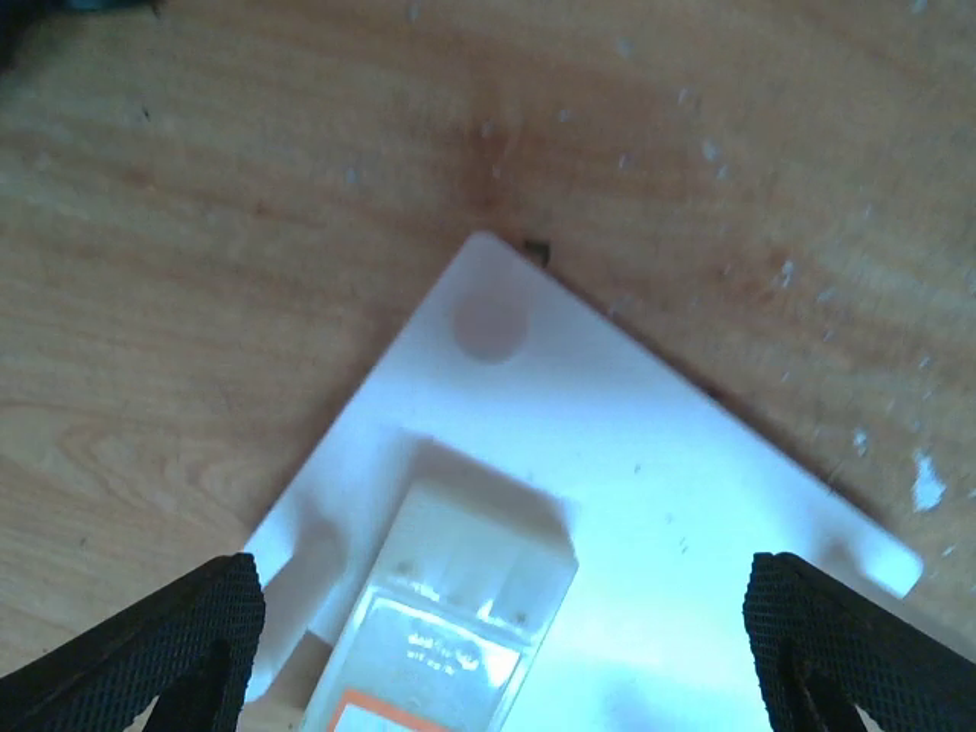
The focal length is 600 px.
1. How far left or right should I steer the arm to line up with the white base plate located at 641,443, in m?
right by 0.038 m
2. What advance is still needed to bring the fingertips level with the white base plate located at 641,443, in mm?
70 mm
